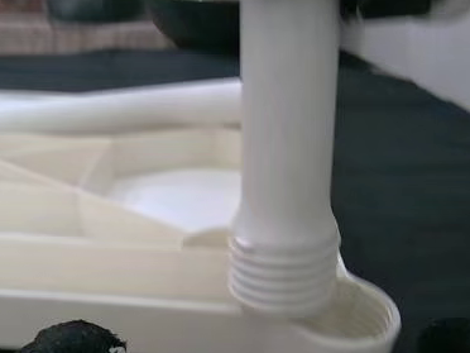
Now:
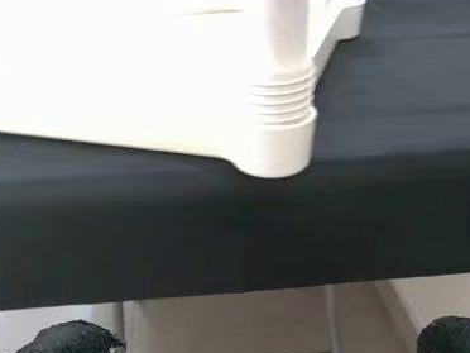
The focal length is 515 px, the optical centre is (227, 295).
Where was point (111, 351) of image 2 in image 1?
on the gripper
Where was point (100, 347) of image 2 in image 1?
on the gripper
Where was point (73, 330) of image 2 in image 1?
on the gripper
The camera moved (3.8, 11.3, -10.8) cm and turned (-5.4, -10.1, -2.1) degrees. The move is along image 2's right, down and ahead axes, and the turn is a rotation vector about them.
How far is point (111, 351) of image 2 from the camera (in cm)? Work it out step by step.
Same point in image 1: it moves with the camera, so can't triangulate
Depth ≈ 10.0 cm
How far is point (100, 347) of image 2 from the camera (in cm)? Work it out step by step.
Same point in image 1: it moves with the camera, so can't triangulate
Depth ≈ 9.5 cm
